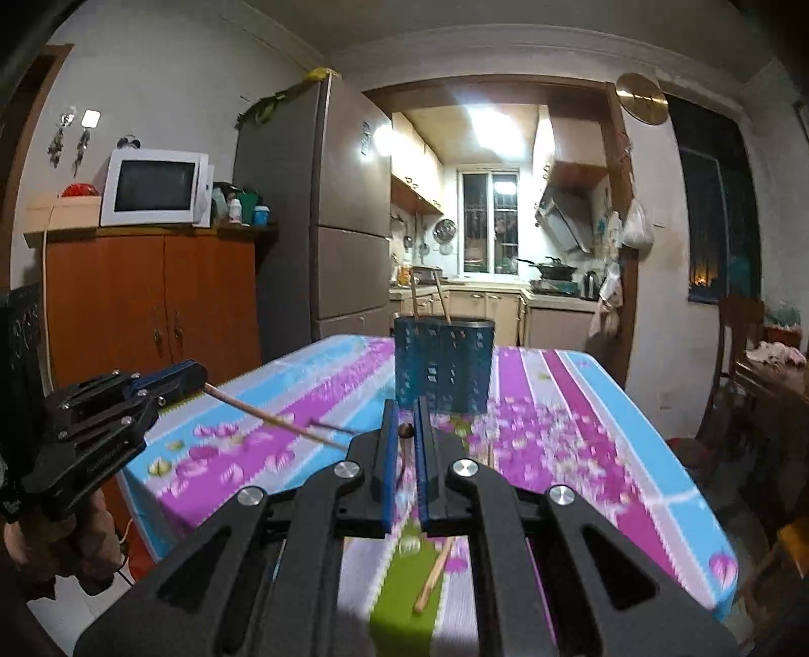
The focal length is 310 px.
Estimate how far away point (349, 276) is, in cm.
125.0
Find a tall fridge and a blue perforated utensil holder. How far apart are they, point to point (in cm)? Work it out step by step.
Tall fridge: pixel (316, 165), depth ≈ 100.9 cm
Blue perforated utensil holder: pixel (442, 361), depth ≈ 43.6 cm
Gap in the image plane ≈ 77.8 cm
Depth gap = 100.9 - 43.6 = 57.3 cm
Total distance = sqrt(gap in the image plane^2 + depth gap^2) = sqrt(77.8^2 + 57.3^2) = 96.6 cm
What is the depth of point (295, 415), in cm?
44.1
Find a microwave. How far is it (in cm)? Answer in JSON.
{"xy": [170, 183], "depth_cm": 65.2}
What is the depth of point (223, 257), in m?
0.934
